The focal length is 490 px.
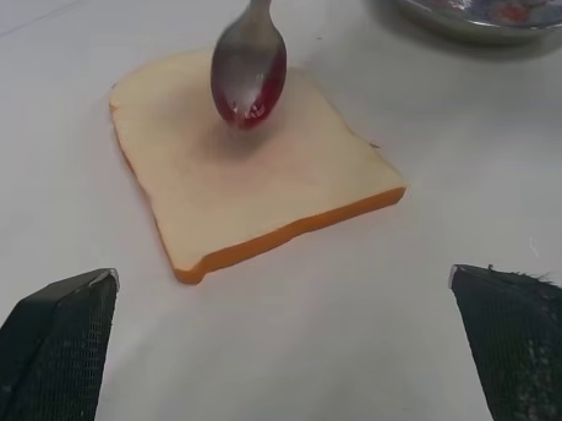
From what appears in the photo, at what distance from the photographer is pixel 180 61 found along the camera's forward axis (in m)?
0.278

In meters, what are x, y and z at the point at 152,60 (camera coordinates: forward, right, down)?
(0.282, -0.075, -0.088)

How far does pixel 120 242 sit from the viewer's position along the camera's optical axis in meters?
0.196

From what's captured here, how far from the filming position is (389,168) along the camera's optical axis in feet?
0.763

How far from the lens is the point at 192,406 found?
153 millimetres

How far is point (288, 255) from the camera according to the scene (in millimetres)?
201

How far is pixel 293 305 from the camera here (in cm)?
18.4

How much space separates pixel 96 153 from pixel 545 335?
0.207 meters

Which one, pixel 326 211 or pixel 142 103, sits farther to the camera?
pixel 142 103

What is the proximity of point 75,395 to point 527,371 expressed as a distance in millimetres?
71

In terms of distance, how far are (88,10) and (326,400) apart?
0.955 feet

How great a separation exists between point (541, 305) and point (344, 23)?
0.295m

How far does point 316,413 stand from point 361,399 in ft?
0.050

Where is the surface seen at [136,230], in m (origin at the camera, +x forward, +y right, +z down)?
(0.201, -0.061, 0.009)

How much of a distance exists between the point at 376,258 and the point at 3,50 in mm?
247

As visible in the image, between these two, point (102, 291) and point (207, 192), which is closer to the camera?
point (102, 291)

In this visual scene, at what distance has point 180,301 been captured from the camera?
18.1 cm

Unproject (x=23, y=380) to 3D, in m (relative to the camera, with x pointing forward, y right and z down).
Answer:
(0.058, -0.033, 0.022)

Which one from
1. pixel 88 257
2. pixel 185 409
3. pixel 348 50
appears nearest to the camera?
pixel 185 409

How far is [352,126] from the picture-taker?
0.260 meters

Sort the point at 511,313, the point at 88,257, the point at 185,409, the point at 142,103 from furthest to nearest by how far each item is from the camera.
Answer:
the point at 142,103 > the point at 88,257 > the point at 185,409 > the point at 511,313

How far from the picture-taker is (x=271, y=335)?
174 mm
